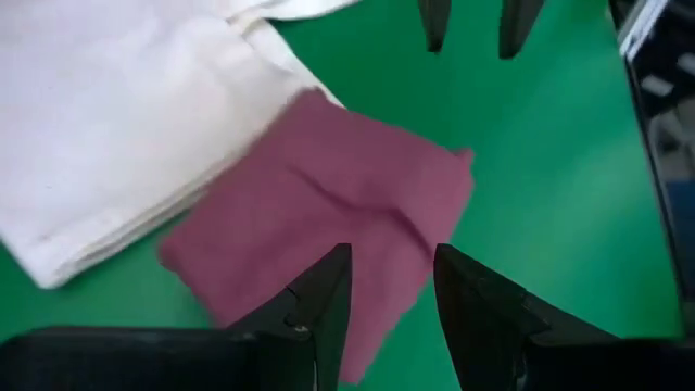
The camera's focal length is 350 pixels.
the spot at (491, 332) further than 100 mm from cam

Nope.

At what distance from the camera does the spot at (151, 355) appear?

About 36 mm.

How distant is the spot at (601, 310) from the spot at (481, 90)?

About 184 mm.

Say the depth of the spot at (54, 101).

About 173 mm.

